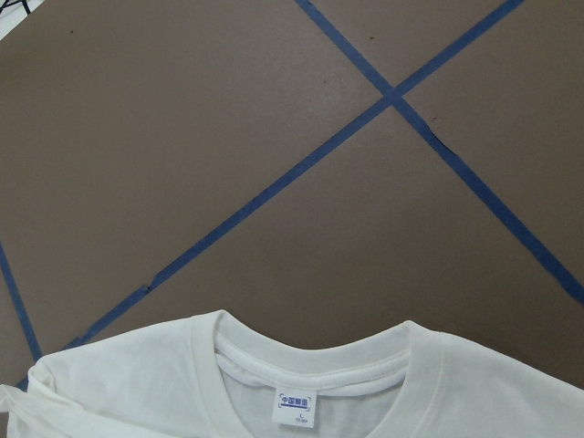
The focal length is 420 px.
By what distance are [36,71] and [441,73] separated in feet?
1.469

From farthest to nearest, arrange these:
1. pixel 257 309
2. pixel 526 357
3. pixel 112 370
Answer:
1. pixel 112 370
2. pixel 257 309
3. pixel 526 357

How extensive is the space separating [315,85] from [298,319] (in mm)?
201

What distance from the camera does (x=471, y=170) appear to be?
1.022ft

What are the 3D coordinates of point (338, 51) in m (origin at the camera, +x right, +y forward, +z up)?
(0.040, 0.372, 0.146)

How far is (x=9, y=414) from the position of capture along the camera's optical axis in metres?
0.378

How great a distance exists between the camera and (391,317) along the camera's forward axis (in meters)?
0.303

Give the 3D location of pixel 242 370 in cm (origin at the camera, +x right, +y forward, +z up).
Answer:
(-3.9, 32.1, -11.7)

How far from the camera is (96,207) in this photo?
408 mm

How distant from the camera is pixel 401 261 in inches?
12.22

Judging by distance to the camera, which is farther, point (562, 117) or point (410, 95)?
point (410, 95)

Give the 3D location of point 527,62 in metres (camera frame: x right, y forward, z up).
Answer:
(0.178, 0.320, 0.118)

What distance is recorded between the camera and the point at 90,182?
16.50 inches

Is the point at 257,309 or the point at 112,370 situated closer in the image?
the point at 257,309

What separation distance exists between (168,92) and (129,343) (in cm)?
24.0

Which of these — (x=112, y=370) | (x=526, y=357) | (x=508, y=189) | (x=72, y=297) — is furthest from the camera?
(x=72, y=297)

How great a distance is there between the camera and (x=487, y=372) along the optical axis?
27.5 centimetres

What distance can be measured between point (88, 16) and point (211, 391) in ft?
1.433

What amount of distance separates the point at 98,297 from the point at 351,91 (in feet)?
0.950

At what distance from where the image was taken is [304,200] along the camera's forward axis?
346 millimetres

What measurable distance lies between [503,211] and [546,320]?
0.253 ft

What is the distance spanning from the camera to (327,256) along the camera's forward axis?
32.8cm
